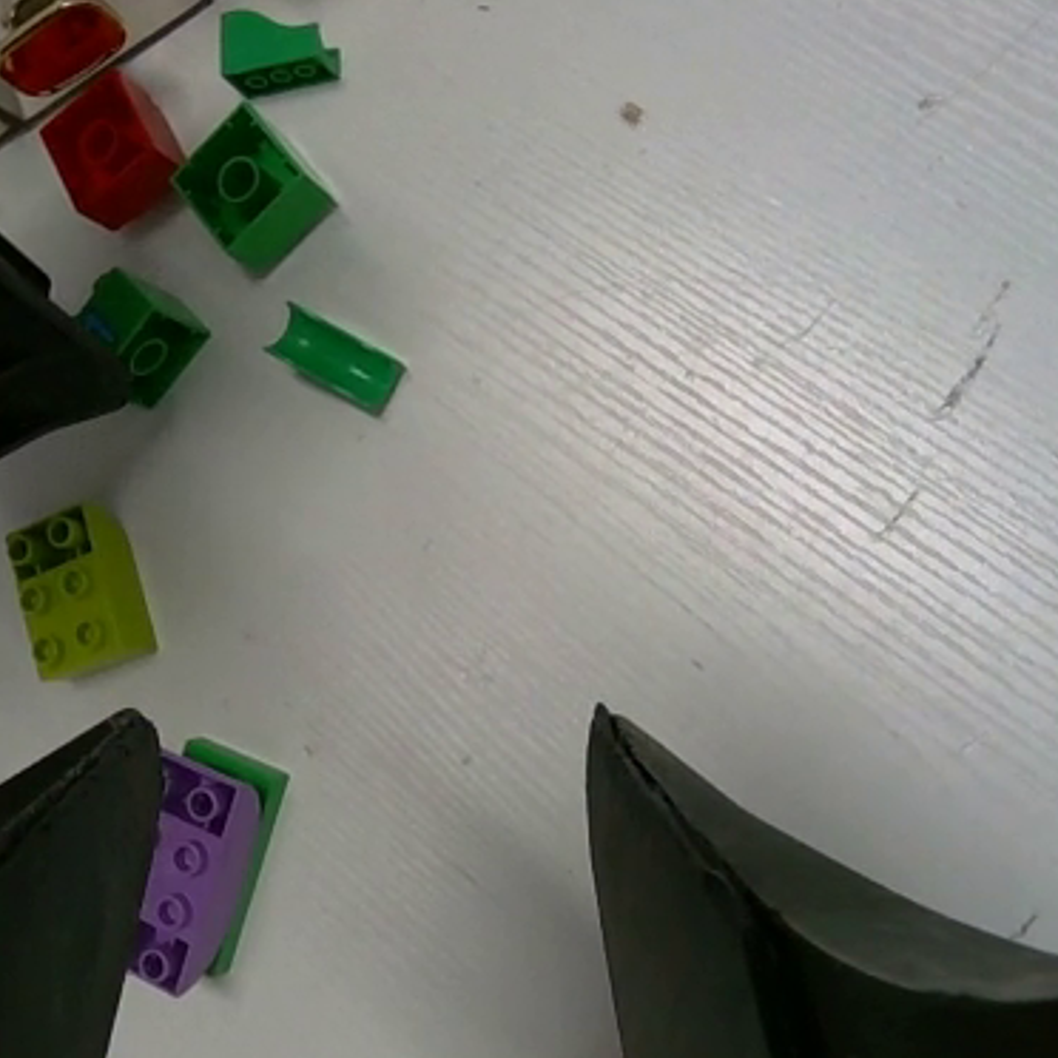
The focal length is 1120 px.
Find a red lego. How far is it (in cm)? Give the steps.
Pixel: (112, 143)
Endpoints: (69, 106), (159, 201)
Span in pixels = sqrt((159 - 69)**2 + (201 - 106)**2) = 131 px
Actual span ~ 3.9 cm
Depth = focal length * actual span / span in pixels = 1120 * 3.9 / 131 = 33.3 cm
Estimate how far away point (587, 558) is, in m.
0.299
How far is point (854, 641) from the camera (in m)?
0.276
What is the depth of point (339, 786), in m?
0.323
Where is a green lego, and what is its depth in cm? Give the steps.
Pixel: (86, 612)
Endpoints: (58, 514), (100, 667)
Span in pixels = sqrt((100 - 58)**2 + (667 - 514)**2) = 159 px
Actual span ~ 4.9 cm
Depth = focal length * actual span / span in pixels = 1120 * 4.9 / 159 = 34.5 cm
